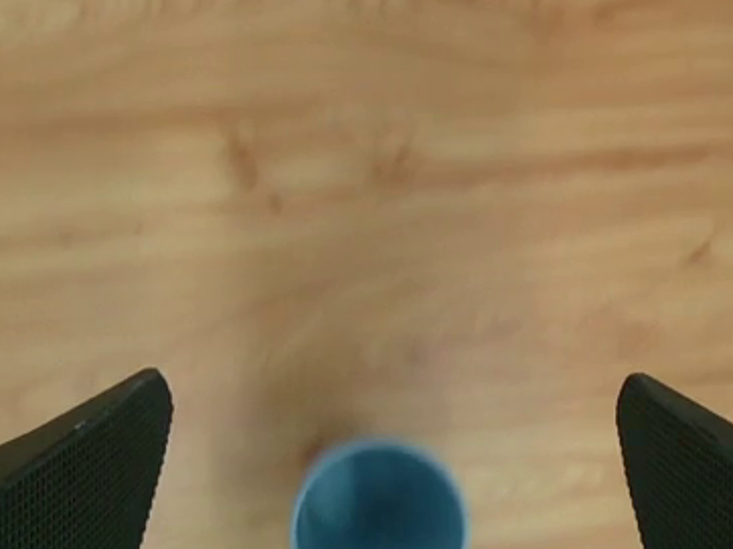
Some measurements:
1. camera to the spot at pixel (588, 300) distance pls
47.1 centimetres.
2. Camera distance of the spot at pixel (691, 59)?
49.3 centimetres.
3. Camera-to-spot at pixel (446, 357) range?
45.7 centimetres.
4. distance from camera to the spot at pixel (27, 424)?
42.4 centimetres.
5. In this picture, how far from the camera is the spot at pixel (316, 193)?
45.5 centimetres.
6. Compute the norm of the vector from the spot at pixel (588, 300) to the spot at pixel (316, 193).
17.4 centimetres.
